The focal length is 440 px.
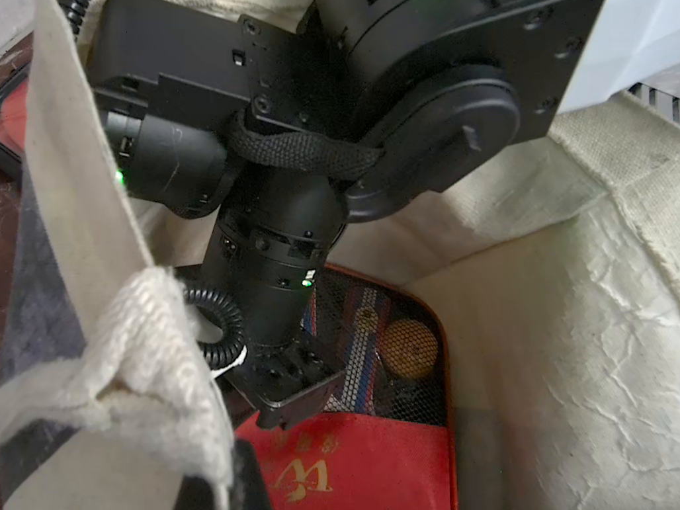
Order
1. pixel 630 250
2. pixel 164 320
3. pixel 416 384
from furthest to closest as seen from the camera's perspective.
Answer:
1. pixel 416 384
2. pixel 630 250
3. pixel 164 320

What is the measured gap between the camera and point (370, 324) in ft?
1.100

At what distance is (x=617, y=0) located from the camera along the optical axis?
0.132 m

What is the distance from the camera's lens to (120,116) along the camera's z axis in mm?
126

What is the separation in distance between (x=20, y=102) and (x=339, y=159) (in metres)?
0.415

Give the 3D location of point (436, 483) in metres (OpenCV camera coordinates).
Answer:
(0.053, 0.129, 0.308)

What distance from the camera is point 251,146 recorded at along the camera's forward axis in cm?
14.1

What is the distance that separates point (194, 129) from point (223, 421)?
0.308 ft

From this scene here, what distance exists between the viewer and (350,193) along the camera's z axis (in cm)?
16.4

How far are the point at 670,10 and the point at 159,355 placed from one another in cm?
16.0

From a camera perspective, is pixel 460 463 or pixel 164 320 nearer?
pixel 164 320

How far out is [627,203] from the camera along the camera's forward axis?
0.233 meters

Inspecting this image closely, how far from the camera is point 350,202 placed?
16.6 centimetres

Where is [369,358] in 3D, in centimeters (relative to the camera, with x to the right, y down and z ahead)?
(1.6, 6.5, 32.5)

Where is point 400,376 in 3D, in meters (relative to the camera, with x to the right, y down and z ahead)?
(0.036, 0.075, 0.330)

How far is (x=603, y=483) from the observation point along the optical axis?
0.250m

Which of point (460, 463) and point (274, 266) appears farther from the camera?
point (460, 463)

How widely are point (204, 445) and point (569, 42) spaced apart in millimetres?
138

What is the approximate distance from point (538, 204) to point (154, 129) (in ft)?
0.627

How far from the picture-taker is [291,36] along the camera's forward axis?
0.160 m

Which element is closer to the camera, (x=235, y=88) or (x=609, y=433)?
(x=235, y=88)

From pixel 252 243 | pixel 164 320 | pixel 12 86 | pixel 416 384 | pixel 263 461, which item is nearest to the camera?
pixel 164 320

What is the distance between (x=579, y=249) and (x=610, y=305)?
0.026m
